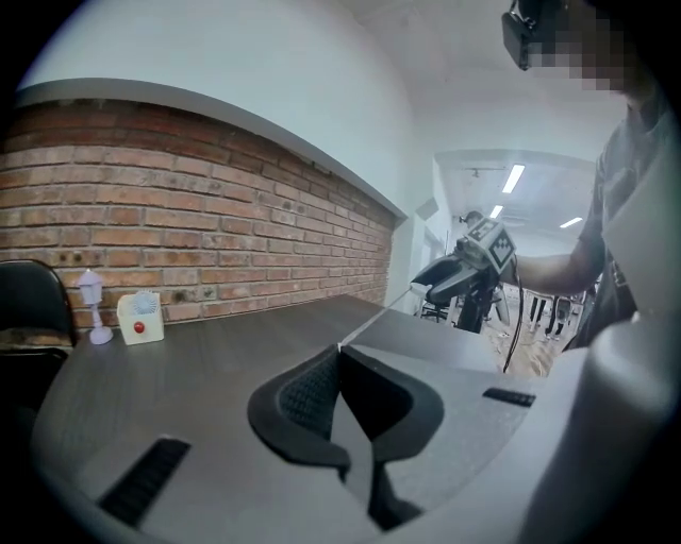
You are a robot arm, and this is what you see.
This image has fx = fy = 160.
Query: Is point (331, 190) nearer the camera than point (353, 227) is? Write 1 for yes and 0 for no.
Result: 1
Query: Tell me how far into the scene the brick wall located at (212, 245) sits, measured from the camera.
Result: 45.4 centimeters
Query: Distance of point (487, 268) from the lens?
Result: 21.5 centimeters
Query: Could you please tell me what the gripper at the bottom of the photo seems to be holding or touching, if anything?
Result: A thin, light-coloured strip or cord
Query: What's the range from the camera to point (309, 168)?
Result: 69.2 centimeters
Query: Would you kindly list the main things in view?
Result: There is a dark table, a brick wall, a black chair, a small lamp-post-shaped object, a cream box with a red button, a person, and two gripper devices.
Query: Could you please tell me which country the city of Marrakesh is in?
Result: Morocco
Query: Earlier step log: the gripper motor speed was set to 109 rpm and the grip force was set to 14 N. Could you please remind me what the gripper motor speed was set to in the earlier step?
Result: The gripper motor speed was set to 109 rpm.
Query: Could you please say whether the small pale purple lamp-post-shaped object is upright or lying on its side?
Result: The lamp-post-shaped object is standing upright.
